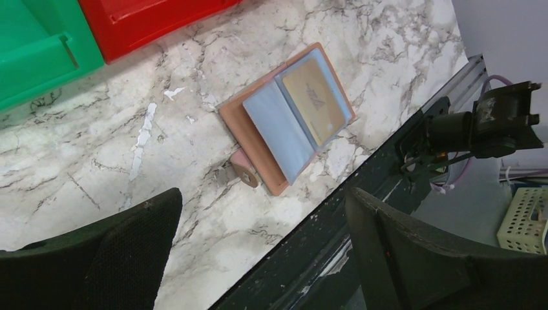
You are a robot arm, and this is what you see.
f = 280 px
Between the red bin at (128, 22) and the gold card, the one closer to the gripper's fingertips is the red bin.
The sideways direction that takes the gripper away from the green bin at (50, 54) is right.
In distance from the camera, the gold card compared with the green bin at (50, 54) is farther.
